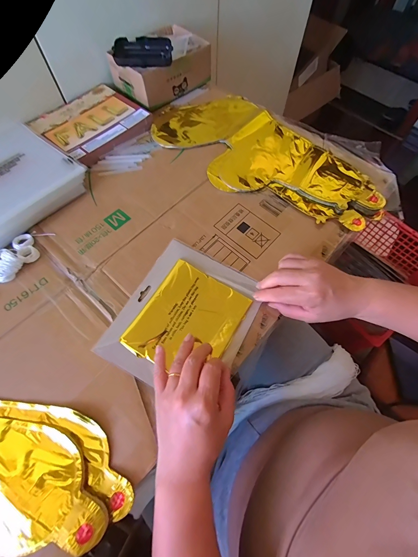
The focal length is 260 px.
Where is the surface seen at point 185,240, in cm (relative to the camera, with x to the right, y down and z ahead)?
(-3.7, -6.1, 41.0)

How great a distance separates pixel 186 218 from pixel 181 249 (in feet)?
0.199

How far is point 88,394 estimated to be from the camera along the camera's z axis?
0.312m

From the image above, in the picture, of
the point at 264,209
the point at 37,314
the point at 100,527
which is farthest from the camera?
the point at 264,209

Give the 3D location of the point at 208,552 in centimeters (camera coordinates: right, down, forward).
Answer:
(0.0, 25.1, 23.7)

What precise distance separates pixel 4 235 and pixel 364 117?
7.461 ft

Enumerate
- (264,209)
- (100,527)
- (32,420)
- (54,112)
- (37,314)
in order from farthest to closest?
(54,112), (264,209), (37,314), (32,420), (100,527)

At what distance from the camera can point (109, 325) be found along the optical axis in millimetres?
352

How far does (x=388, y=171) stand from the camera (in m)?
0.487

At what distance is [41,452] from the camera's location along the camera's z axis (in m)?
0.285

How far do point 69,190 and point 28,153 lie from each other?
11.9cm

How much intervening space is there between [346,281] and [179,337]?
0.229 metres

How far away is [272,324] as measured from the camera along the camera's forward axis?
0.361 m

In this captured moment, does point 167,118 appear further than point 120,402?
Yes

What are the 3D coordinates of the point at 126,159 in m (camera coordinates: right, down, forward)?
(-0.156, -0.224, 0.489)

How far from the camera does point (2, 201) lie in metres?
0.420

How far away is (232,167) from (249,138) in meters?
0.086

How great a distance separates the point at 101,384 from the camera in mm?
318

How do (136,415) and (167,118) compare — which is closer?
(136,415)

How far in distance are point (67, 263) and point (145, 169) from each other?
223mm

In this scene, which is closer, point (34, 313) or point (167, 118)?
point (34, 313)

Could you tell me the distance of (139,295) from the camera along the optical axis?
0.370m

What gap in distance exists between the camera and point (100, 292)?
1.223ft
